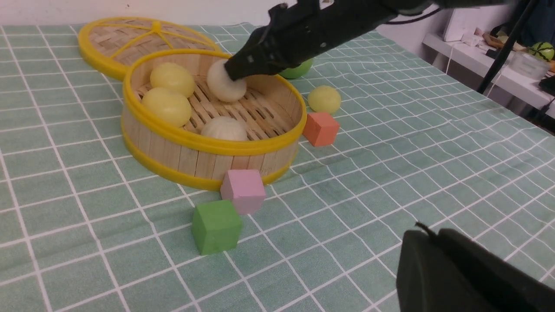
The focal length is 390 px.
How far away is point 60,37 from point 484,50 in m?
1.348

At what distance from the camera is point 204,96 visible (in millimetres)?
523

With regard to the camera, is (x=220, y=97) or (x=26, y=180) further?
(x=220, y=97)

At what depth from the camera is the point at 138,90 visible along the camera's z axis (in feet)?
1.552

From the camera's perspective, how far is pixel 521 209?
21.85 inches

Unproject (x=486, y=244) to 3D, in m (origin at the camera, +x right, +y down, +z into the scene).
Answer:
(0.248, 0.101, 0.473)

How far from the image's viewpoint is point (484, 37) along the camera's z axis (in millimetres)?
1484

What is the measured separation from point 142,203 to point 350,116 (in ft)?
1.261

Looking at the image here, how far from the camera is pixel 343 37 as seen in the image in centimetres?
41.1

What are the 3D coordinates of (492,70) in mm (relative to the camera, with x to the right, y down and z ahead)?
(614, -260, 1137)

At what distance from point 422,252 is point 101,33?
61.6 centimetres

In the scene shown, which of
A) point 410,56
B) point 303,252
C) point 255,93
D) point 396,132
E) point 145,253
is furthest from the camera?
point 410,56

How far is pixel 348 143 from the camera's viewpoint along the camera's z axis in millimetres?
579

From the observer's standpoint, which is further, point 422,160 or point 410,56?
point 410,56

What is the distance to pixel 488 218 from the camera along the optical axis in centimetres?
51.8

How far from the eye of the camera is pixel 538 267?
0.462 meters

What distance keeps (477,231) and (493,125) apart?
0.372m

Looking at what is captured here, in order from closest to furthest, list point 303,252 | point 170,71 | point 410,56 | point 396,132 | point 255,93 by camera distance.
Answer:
point 303,252
point 170,71
point 255,93
point 396,132
point 410,56

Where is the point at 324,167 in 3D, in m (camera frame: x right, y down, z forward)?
(0.059, 0.009, 0.512)

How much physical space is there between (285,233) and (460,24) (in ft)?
4.241

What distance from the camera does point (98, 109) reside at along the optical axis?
0.484m

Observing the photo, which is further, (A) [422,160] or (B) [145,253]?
(A) [422,160]

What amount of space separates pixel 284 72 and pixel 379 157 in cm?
23.6
